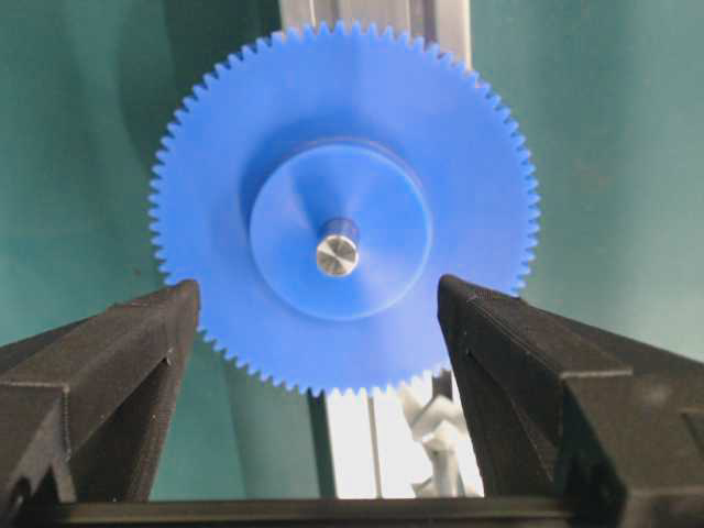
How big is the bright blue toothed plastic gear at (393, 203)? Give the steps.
True size: about 12.0 cm
Endpoints: (154, 220), (535, 193)
Apparent size = sqrt((535 - 154)^2 + (220 - 193)^2) = 382 px
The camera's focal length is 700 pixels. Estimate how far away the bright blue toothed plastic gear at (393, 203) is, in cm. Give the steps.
Distance = focal length * true size / apparent size = 700 * 12.0 / 382 = 22.0 cm
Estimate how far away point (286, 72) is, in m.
0.205
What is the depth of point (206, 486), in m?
0.318
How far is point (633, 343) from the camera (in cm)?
10.8
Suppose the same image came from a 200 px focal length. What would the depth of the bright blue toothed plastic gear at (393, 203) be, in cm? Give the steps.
Distance = focal length * true size / apparent size = 200 * 12.0 / 382 = 6.3 cm
